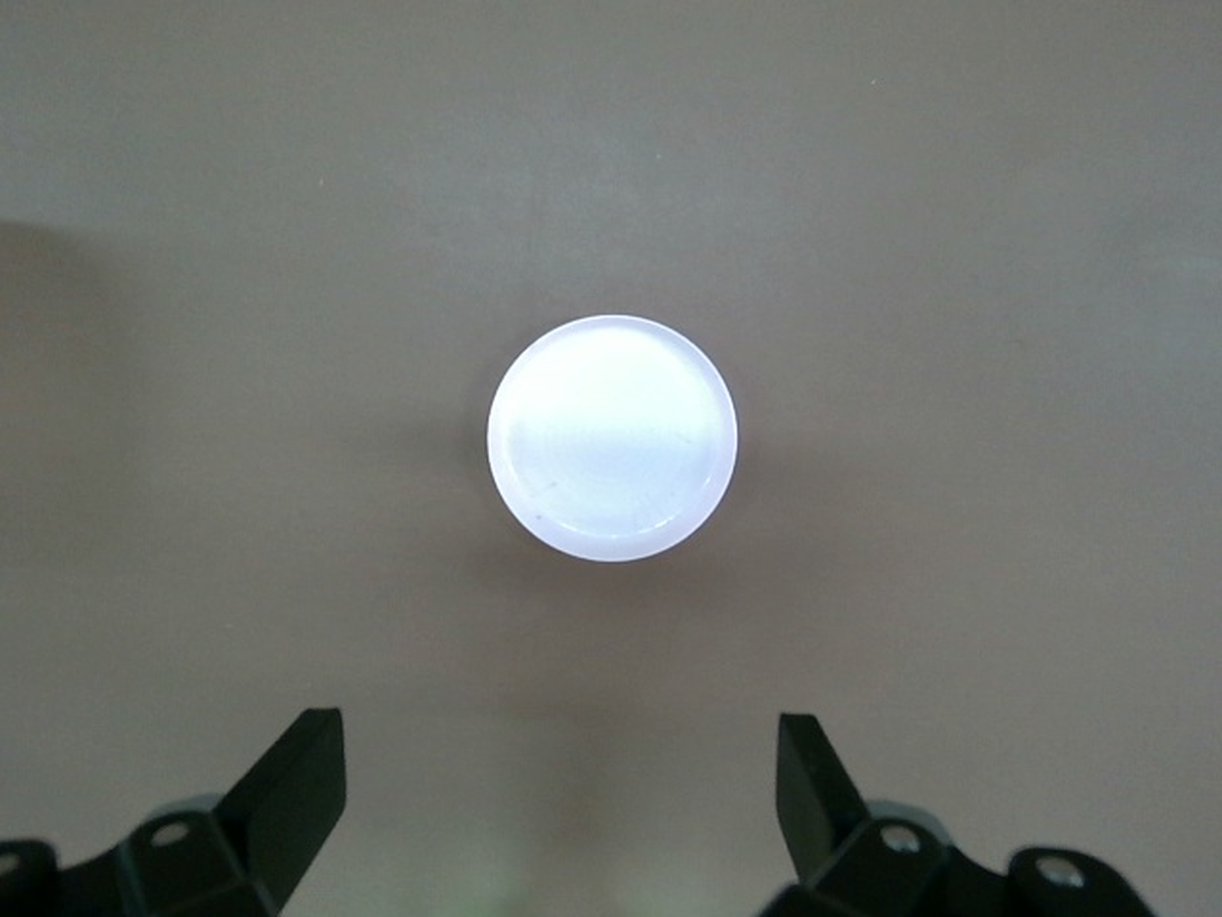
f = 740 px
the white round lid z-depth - 555 mm
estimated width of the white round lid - 183 mm
